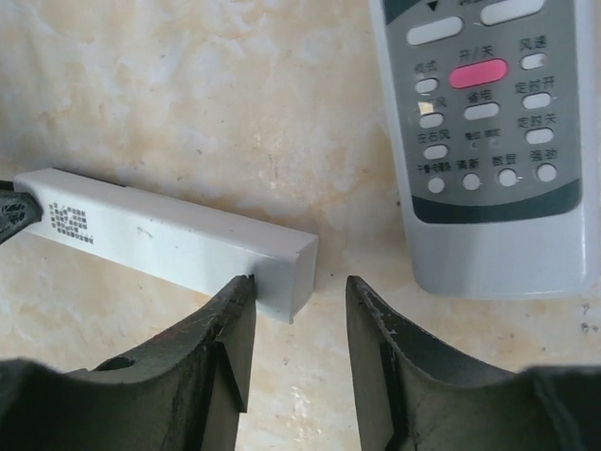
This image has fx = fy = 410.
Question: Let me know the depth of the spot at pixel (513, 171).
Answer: Around 4.3 in.

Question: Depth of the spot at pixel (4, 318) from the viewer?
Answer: Around 11.5 in.

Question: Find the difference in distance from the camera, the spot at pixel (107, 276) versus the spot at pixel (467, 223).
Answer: Around 4.2 in.

